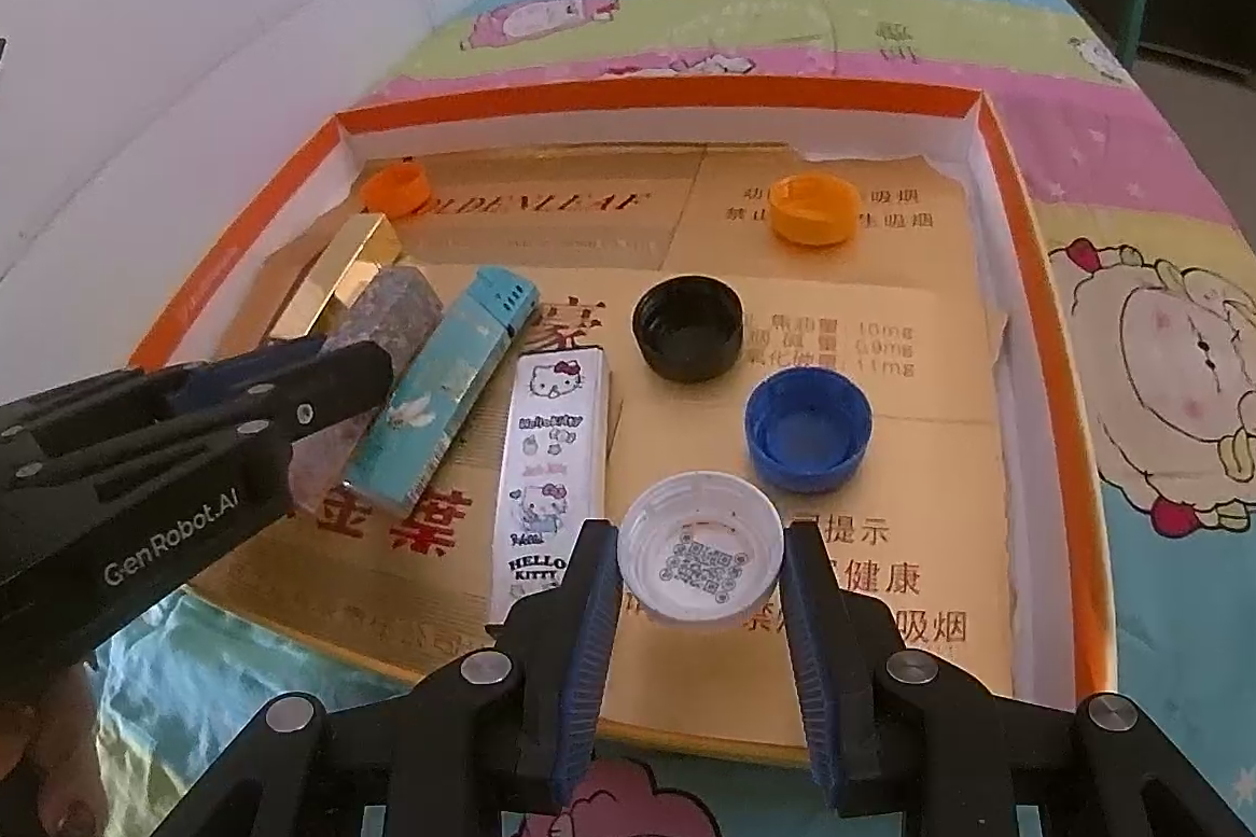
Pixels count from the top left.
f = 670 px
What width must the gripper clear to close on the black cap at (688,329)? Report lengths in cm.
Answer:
3.1 cm
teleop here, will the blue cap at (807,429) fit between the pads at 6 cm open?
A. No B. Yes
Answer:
B
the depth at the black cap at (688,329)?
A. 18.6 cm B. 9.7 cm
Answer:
A
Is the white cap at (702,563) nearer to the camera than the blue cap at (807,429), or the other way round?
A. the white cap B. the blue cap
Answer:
A
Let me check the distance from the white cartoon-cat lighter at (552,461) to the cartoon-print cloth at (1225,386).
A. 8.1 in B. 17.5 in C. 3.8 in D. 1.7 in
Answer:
A
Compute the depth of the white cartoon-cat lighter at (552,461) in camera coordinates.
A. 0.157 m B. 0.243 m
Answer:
A
